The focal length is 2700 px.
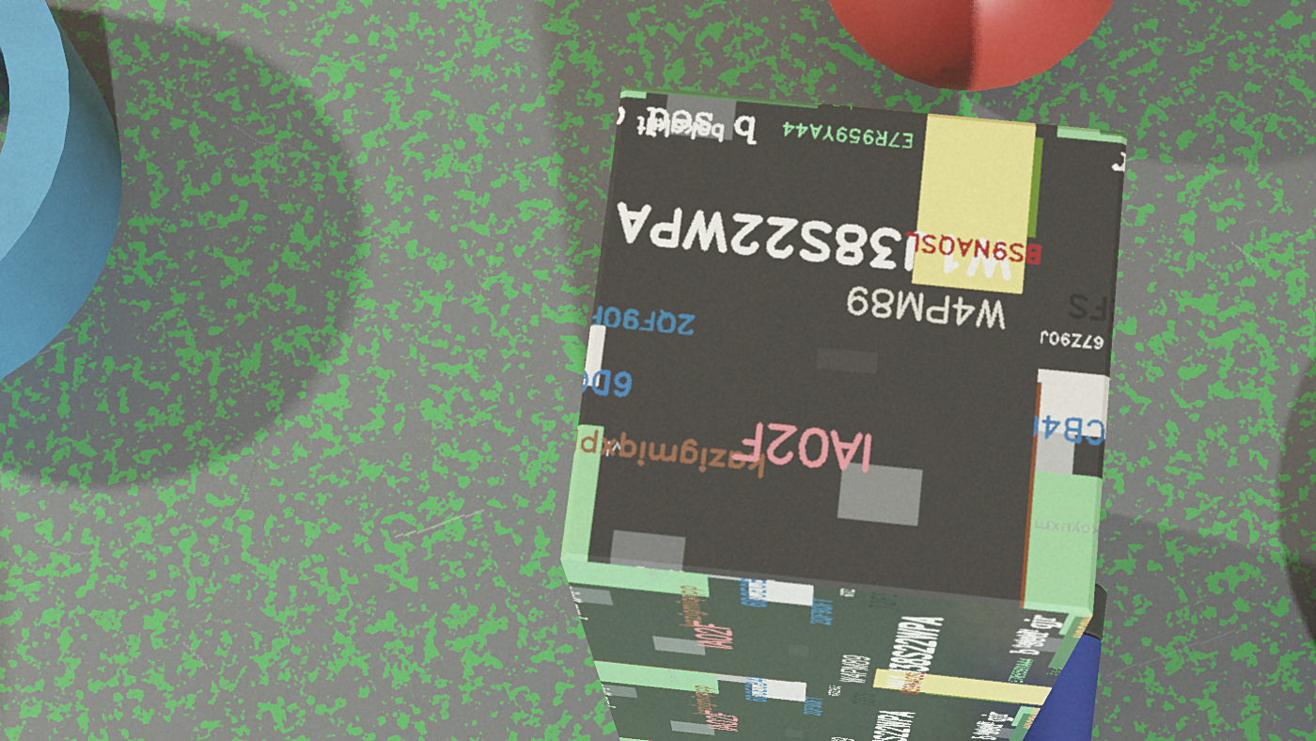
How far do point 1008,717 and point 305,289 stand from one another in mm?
216

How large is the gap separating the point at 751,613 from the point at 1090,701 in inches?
7.08

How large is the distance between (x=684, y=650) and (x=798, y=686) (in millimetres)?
28

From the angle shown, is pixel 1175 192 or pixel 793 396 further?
pixel 1175 192

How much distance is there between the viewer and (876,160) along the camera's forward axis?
38.3 centimetres

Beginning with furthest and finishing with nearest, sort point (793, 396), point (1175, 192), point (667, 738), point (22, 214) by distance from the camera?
point (1175, 192), point (22, 214), point (667, 738), point (793, 396)

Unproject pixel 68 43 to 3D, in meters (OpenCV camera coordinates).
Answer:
(-0.125, -0.069, 0.574)

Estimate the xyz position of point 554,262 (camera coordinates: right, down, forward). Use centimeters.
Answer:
(-2.3, -2.4, 59.5)

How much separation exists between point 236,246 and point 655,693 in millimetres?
185

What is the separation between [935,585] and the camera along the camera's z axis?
364 mm

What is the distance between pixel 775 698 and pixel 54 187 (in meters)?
0.20

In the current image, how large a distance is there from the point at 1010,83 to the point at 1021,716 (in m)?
0.18

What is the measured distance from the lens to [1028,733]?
0.55 metres

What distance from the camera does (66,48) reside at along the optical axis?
0.57m

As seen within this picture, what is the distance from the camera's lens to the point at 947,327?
37.5 centimetres

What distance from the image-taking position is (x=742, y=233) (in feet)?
1.25

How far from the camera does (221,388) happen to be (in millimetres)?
589

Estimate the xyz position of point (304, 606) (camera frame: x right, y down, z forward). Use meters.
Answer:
(-0.075, 0.050, 0.574)

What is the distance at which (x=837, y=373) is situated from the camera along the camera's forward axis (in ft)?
1.23

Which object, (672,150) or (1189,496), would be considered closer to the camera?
(672,150)

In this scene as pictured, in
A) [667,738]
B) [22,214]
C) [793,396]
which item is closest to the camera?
[793,396]

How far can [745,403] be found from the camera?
1.223ft
